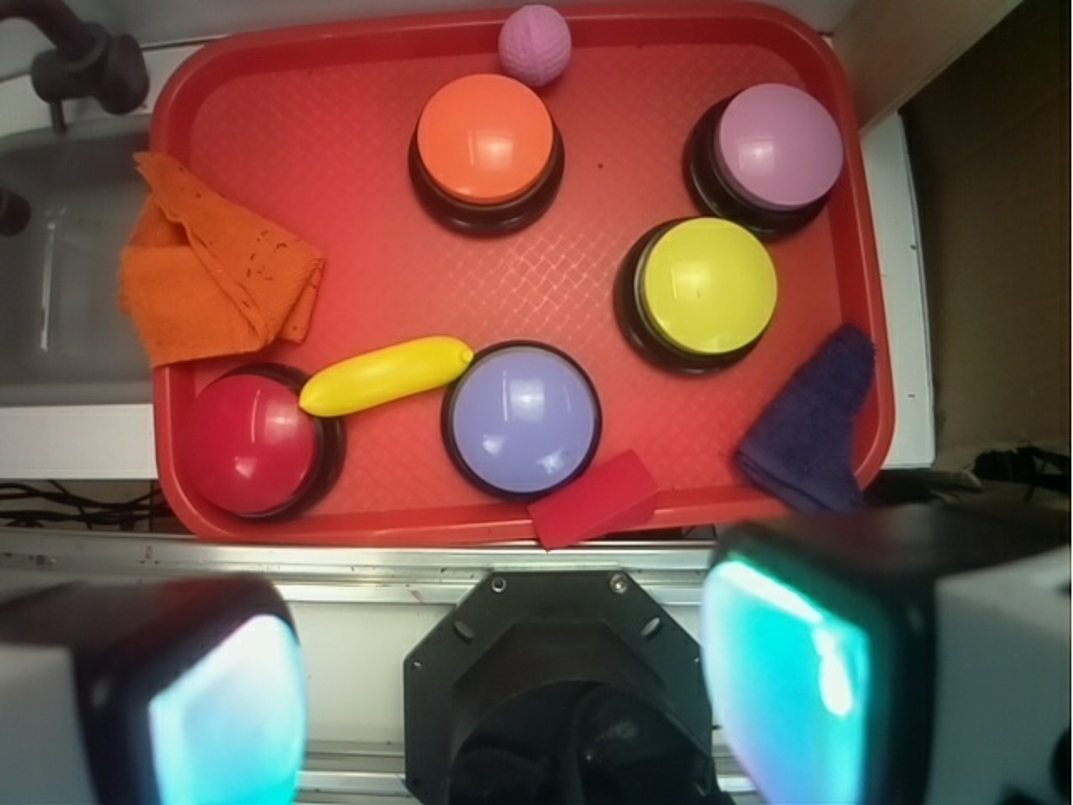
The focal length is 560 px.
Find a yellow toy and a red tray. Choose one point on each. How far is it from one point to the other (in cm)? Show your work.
Yellow toy: at (388, 378), depth ≈ 28.6 cm
Red tray: at (337, 151), depth ≈ 31.7 cm
Difference across the image ≈ 14.0 cm
Depth difference = 31.7 - 28.6 = 3.1 cm
Total distance = √(difference across the image² + depth difference²) = √(14.0² + 3.1²) = 14.3 cm
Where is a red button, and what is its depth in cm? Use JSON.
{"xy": [248, 440], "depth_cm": 27.6}
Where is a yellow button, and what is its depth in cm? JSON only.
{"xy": [704, 285], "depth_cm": 28.3}
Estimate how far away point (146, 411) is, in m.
0.314
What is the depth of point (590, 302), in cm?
31.3
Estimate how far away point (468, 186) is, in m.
0.286
